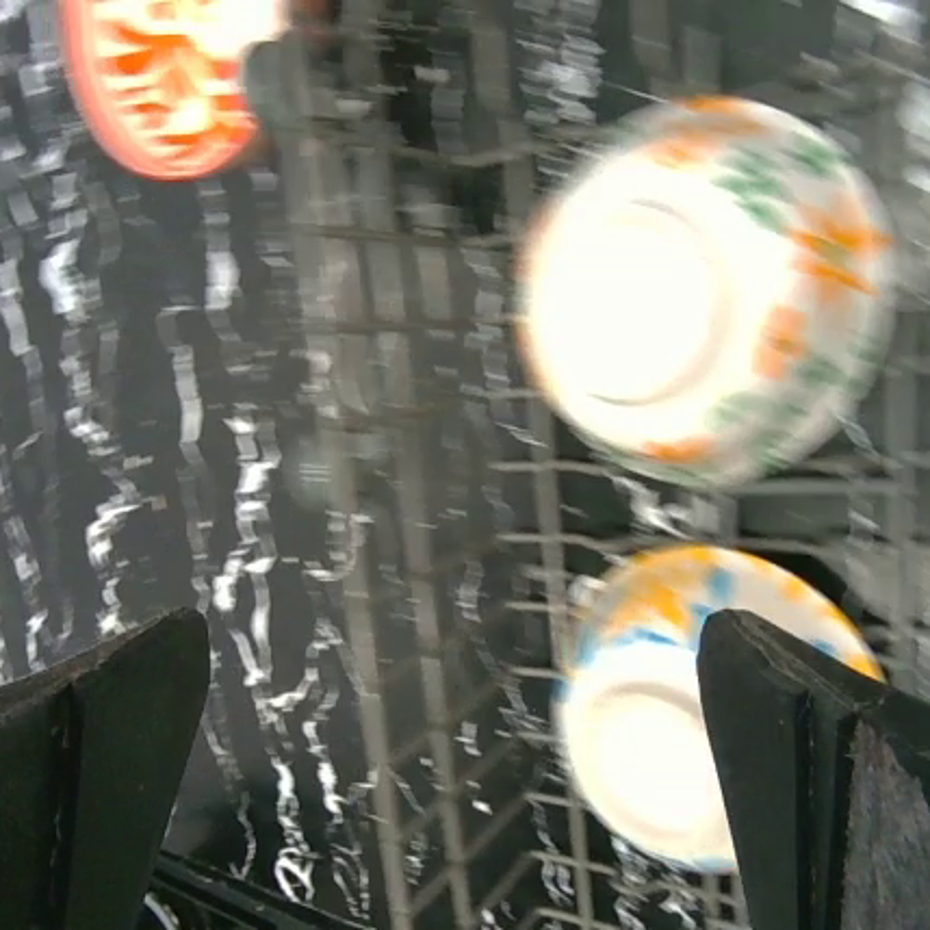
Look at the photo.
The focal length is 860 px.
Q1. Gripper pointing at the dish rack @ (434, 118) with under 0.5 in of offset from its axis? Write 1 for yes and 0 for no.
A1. 0

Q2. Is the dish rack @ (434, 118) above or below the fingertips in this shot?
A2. Above

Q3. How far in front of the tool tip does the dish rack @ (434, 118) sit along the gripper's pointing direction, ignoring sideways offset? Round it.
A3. Roughly 10 in

